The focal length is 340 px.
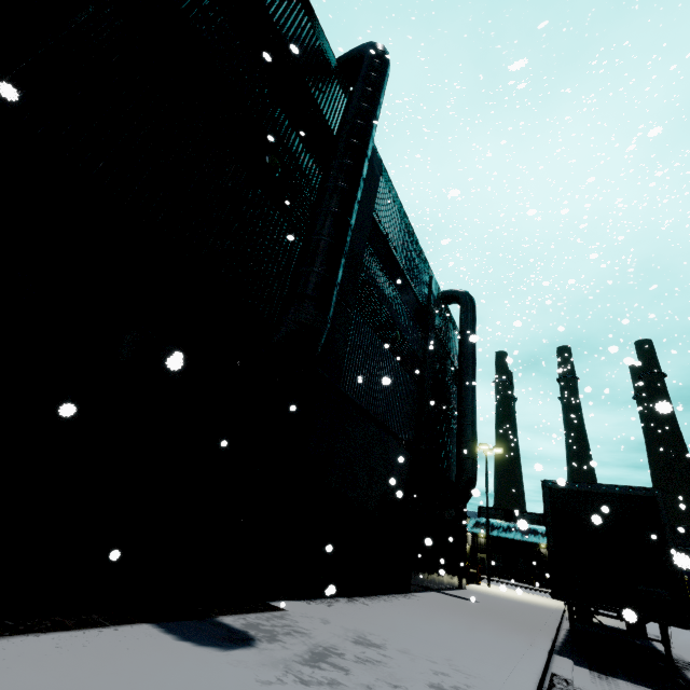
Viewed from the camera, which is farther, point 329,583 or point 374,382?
point 374,382

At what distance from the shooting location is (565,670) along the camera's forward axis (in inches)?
275

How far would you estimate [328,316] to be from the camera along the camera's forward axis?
251 inches

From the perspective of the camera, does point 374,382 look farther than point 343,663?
Yes

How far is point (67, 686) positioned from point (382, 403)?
1044cm

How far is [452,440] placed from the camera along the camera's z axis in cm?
2028

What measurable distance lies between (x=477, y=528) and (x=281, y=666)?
6355cm

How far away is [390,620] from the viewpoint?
7.22 metres

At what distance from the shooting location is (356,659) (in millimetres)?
4453

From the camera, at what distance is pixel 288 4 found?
973cm

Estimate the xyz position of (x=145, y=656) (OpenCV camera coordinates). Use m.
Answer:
(-1.93, 3.01, 3.33)

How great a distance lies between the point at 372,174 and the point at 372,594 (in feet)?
46.9

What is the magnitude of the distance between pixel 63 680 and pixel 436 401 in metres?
17.1

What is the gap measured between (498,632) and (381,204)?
1427cm

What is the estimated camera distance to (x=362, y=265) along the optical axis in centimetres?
1220

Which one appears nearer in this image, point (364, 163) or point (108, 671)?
point (108, 671)

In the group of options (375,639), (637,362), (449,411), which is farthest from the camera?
(449,411)

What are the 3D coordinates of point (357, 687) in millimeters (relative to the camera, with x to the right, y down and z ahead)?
(130, 3595, 3623)

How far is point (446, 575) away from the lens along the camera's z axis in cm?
1689

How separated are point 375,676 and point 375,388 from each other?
27.7 feet

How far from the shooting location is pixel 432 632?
6.91 m

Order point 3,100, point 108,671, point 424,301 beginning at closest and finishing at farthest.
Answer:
point 108,671, point 3,100, point 424,301

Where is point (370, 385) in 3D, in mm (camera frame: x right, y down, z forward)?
(865, 1381, 11781)
